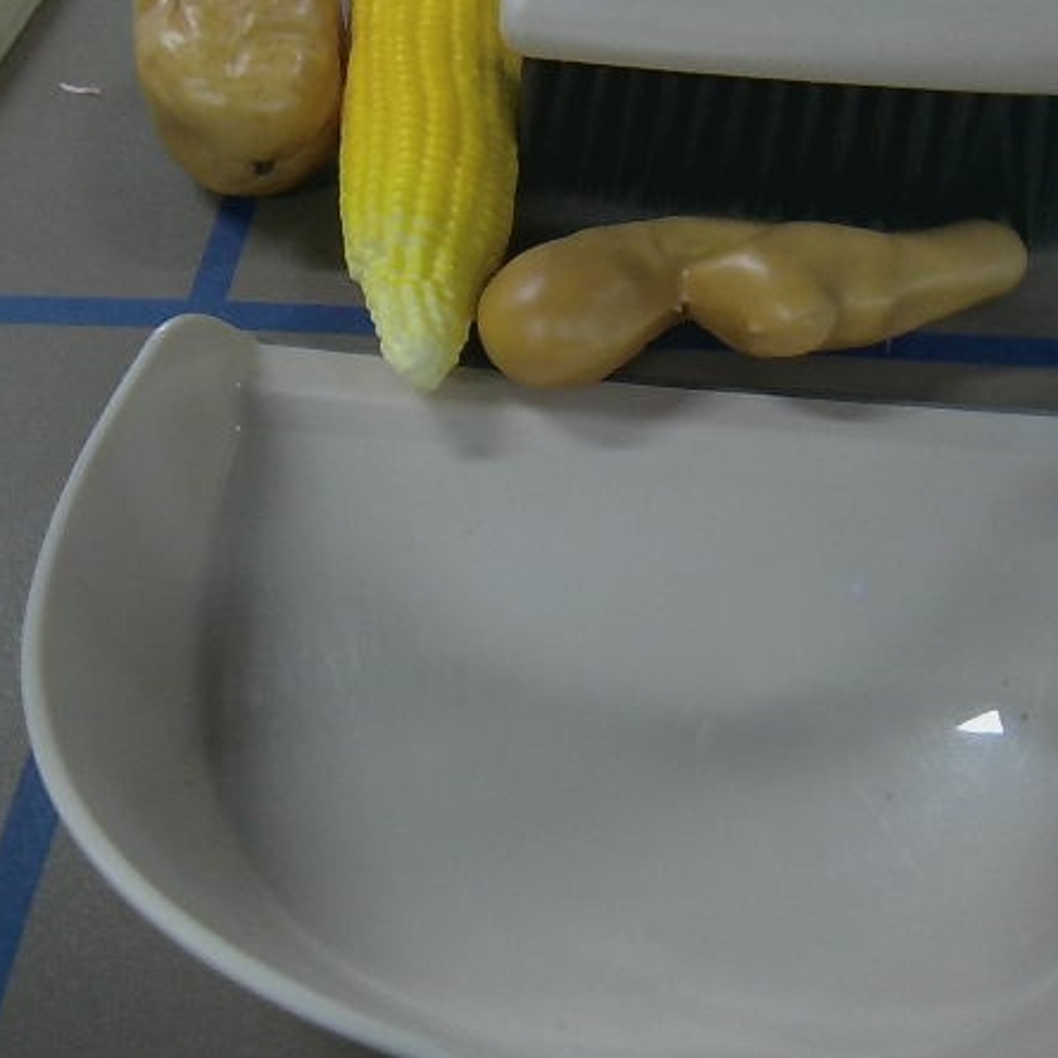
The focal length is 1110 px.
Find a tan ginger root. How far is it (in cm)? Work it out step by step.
Location: (581, 300)
Edges: (480, 321), (1024, 246)
Span in the image = sqrt((1024 - 480)**2 + (321 - 246)**2) = 549 px
True span ~ 12.7 cm
Distance = focal length * true span / span in the image = 1110 * 12.7 / 549 = 25.7 cm
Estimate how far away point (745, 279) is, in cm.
23.8
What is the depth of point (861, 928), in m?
0.197
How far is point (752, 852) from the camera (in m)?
0.205
